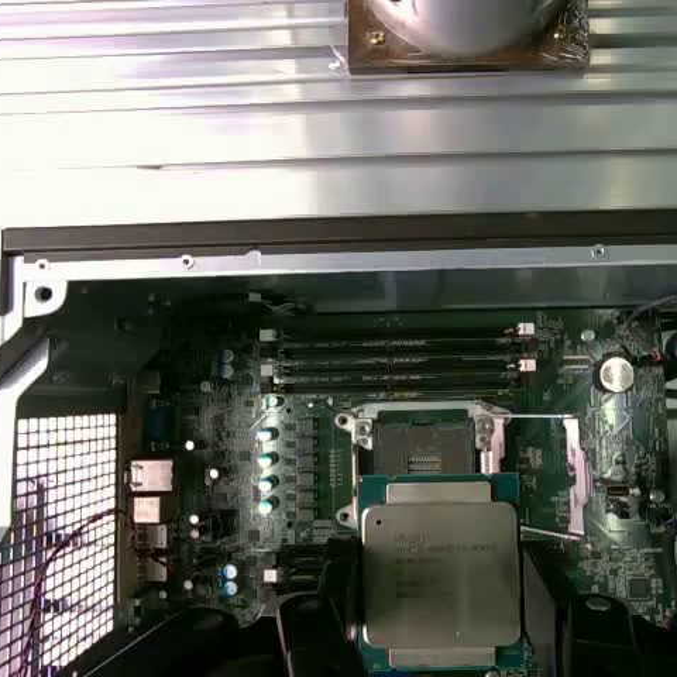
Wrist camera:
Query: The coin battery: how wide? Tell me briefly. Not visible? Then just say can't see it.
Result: Probably around 2.4 cm.
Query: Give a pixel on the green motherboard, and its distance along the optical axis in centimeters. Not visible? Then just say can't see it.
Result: 226,467, 32.9 cm
